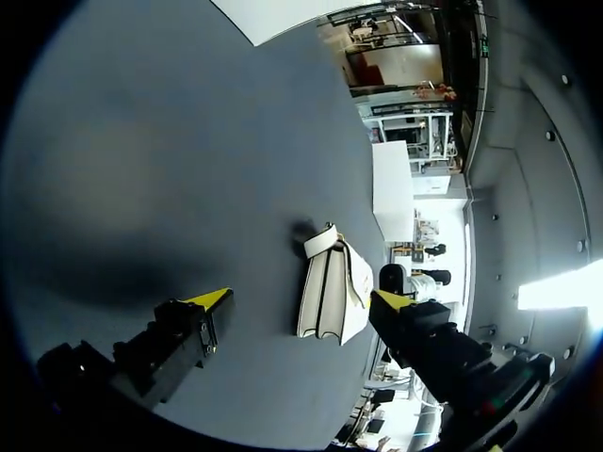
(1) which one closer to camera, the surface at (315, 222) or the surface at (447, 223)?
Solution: the surface at (315, 222)
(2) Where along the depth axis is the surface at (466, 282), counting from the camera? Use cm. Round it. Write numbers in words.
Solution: three hundred fifty-eight centimetres
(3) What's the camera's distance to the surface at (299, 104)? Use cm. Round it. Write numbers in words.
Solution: twenty-six centimetres
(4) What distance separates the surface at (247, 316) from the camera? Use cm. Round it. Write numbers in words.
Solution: seventeen centimetres
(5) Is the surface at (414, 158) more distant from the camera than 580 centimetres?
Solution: no
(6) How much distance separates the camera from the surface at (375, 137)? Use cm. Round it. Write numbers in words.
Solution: three hundred twenty-five centimetres
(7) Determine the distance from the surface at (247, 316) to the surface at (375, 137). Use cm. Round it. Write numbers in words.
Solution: three hundred seventy-nine centimetres
